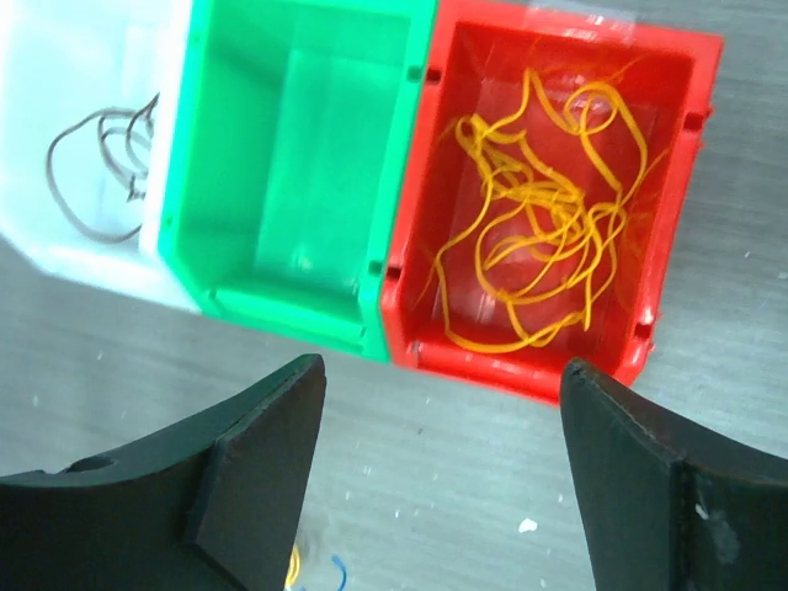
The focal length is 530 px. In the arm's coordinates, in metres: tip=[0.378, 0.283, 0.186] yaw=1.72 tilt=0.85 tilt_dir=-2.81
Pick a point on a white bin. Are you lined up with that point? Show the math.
White bin: at (20, 123)
Going straight down, the gripper lands at: (501, 322)
Error right in the picture ≈ -0.264 m
Error up in the picture ≈ 0.113 m
Picture right, in the arm's axes = (cos(yaw), sin(yaw)) = (cos(1.72), sin(1.72)) = (-0.149, 0.989)
Picture up, in the arm's axes = (-sin(yaw), cos(yaw)) = (-0.989, -0.149)
Move = error right × picture right + error up × picture up = -0.264 × (-0.149, 0.989) + 0.113 × (-0.989, -0.149) = (-0.072, -0.278) m
New position = tip + move = (0.378, 0.283) + (-0.072, -0.278) = (0.306, 0.005) m
Distance to move = √((-0.072)² + (-0.278)²) = 0.287 m
Lined up (within 0.02 m)? 0.287 ≥ 0.02, so no
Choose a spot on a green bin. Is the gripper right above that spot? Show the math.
Green bin: at (291, 160)
Going straight down, the gripper lands at: (501, 322)
Error right in the picture ≈ -0.131 m
Error up in the picture ≈ 0.099 m
Picture right, in the arm's axes = (cos(yaw), sin(yaw)) = (cos(1.72), sin(1.72)) = (-0.149, 0.989)
Picture up, in the arm's axes = (-sin(yaw), cos(yaw)) = (-0.989, -0.149)
Move = error right × picture right + error up × picture up = -0.131 × (-0.149, 0.989) + 0.099 × (-0.989, -0.149) = (-0.078, -0.144) m
New position = tip + move = (0.378, 0.283) + (-0.078, -0.144) = (0.300, 0.139) m
Distance to move = √((-0.078)² + (-0.144)²) = 0.164 m
Lined up (within 0.02 m)? 0.164 ≥ 0.02, so no
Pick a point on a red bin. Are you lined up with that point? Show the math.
Red bin: at (685, 160)
Going straight down, the gripper lands at: (501, 322)
Error right in the picture ≈ 0.084 m
Error up in the picture ≈ 0.073 m
Picture right, in the arm's axes = (cos(yaw), sin(yaw)) = (cos(1.72), sin(1.72)) = (-0.149, 0.989)
Picture up, in the arm's axes = (-sin(yaw), cos(yaw)) = (-0.989, -0.149)
Move = error right × picture right + error up × picture up = 0.084 × (-0.149, 0.989) + 0.073 × (-0.989, -0.149) = (-0.085, 0.072) m
New position = tip + move = (0.378, 0.283) + (-0.085, 0.072) = (0.293, 0.355) m
Distance to move = √((-0.085)² + 0.072²) = 0.111 m
Lined up (within 0.02 m)? 0.111 ≥ 0.02, so no
